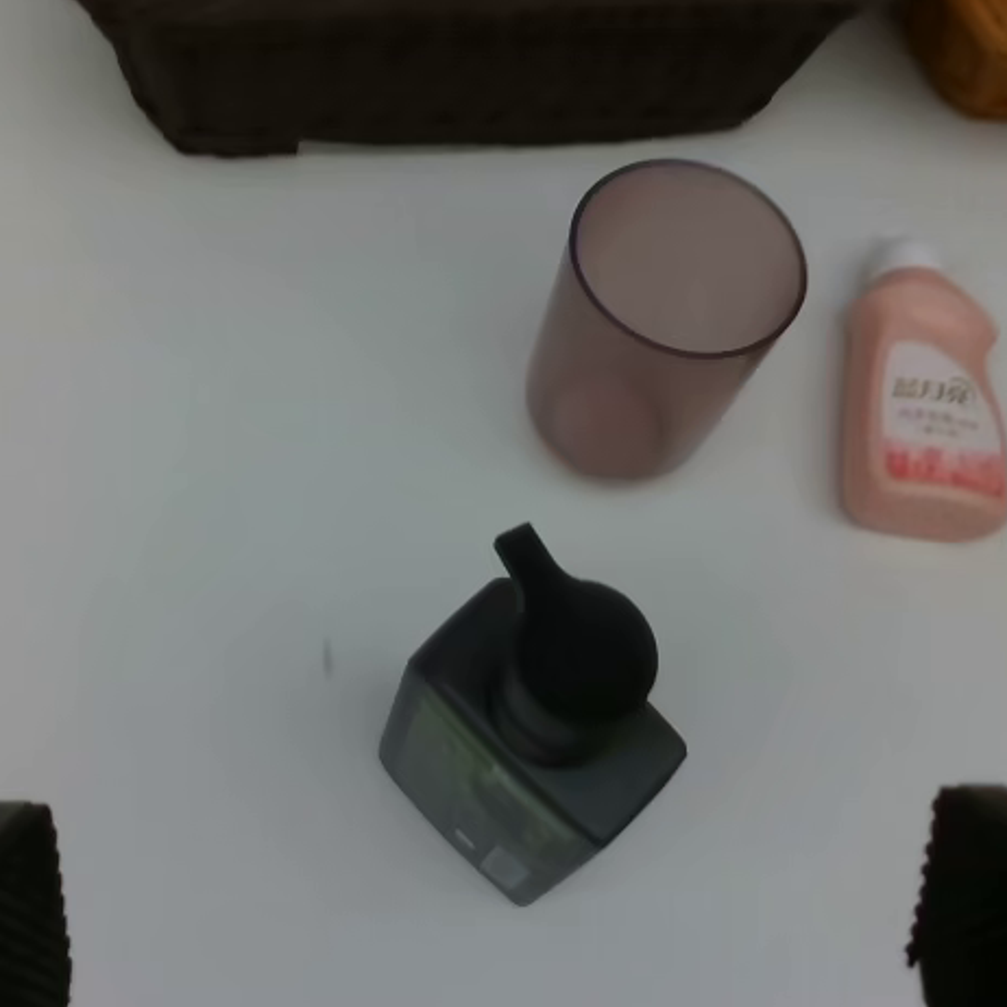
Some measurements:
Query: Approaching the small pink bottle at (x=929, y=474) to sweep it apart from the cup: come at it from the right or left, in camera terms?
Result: left
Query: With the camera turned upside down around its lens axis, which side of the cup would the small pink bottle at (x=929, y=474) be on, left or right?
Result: left
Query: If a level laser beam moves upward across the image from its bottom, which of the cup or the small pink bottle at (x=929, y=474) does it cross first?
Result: the small pink bottle
